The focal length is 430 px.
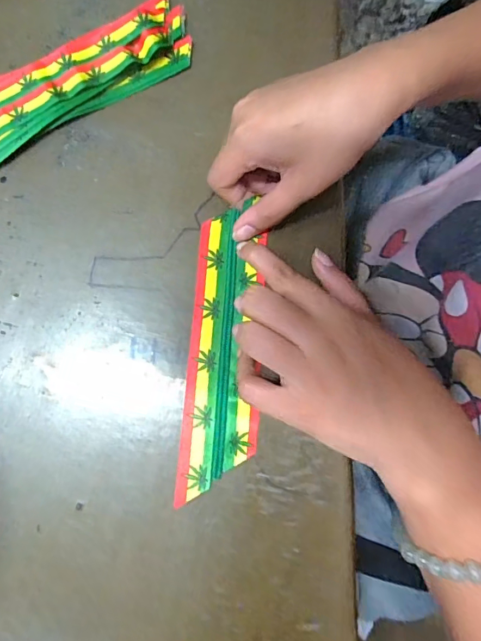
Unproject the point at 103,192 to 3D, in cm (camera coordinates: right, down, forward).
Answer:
(-9.7, -9.1, 28.2)

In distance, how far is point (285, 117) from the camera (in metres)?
0.228

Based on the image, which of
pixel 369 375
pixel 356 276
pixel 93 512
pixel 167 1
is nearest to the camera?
pixel 369 375

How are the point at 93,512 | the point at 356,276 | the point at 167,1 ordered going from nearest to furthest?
the point at 93,512
the point at 167,1
the point at 356,276

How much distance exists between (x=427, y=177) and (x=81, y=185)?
0.322 m

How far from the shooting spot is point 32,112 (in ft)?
0.872

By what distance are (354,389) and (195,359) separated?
3.68 inches

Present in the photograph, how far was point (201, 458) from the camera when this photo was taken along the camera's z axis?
27.3 cm

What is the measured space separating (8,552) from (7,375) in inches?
3.83

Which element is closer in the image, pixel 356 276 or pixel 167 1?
pixel 167 1

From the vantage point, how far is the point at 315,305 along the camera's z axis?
0.256m

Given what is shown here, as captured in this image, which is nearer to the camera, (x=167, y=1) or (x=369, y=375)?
(x=369, y=375)

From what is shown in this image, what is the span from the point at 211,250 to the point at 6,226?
144 millimetres

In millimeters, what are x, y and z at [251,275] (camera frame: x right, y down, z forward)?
(5, -33, 292)

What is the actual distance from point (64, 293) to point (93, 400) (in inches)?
2.79

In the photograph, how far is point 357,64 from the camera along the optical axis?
8.89 inches

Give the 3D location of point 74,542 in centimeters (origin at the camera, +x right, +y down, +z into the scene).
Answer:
(-9.8, 12.3, 26.2)

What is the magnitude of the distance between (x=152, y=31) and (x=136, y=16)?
18 millimetres

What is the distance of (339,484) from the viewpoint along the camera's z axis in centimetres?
28.8

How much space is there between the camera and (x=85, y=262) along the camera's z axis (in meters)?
0.278

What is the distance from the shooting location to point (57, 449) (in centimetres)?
26.4

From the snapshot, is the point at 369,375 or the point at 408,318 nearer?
the point at 369,375

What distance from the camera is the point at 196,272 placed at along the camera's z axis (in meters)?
0.284
